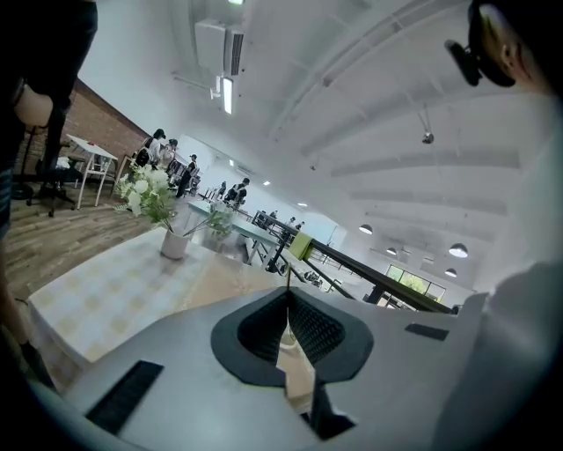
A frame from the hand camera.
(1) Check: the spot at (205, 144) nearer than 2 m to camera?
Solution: no
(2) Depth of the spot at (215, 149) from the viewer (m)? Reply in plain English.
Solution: Estimated at 3.25 m.
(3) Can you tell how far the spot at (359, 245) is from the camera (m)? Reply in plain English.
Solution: About 4.52 m from the camera.
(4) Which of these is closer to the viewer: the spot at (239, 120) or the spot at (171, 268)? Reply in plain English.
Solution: It looks like the spot at (171, 268) is nearer.
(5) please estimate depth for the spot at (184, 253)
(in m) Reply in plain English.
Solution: Maybe 0.41 m.
